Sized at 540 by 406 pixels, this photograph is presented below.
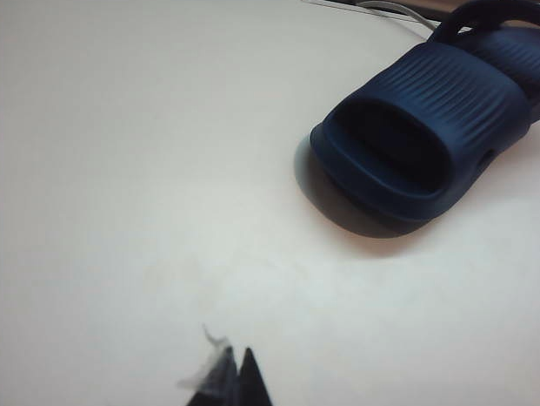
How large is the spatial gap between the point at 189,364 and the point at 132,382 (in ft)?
0.077

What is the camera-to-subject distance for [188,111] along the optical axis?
0.294m

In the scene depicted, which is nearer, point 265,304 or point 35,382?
point 35,382

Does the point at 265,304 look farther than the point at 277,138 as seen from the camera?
No

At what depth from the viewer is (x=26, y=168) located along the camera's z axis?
0.225 metres

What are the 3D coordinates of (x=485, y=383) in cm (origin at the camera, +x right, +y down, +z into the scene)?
(10.9, 9.2, 19.9)

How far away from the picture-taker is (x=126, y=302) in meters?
0.186

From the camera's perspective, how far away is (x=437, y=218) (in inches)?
10.99

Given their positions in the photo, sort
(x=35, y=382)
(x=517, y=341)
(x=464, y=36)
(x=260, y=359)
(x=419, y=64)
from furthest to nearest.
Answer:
(x=464, y=36)
(x=419, y=64)
(x=517, y=341)
(x=260, y=359)
(x=35, y=382)

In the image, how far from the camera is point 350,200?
0.268 metres

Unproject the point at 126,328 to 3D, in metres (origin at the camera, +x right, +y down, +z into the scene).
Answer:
(-0.064, 0.056, 0.177)

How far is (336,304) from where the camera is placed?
0.211 m

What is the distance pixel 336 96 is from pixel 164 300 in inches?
9.83

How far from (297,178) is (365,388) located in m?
0.139

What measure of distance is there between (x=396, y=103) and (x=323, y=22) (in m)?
0.263

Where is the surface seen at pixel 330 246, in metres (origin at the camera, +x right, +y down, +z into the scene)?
(0.036, 0.026, 0.238)

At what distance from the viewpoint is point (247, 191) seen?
0.830ft

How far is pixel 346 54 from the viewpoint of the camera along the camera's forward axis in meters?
0.428

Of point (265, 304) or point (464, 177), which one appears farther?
point (464, 177)

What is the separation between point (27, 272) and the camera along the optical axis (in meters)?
0.185

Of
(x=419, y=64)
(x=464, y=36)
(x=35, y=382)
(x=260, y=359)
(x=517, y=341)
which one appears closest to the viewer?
(x=35, y=382)

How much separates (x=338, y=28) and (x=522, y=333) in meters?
0.382

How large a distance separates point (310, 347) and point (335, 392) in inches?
0.88
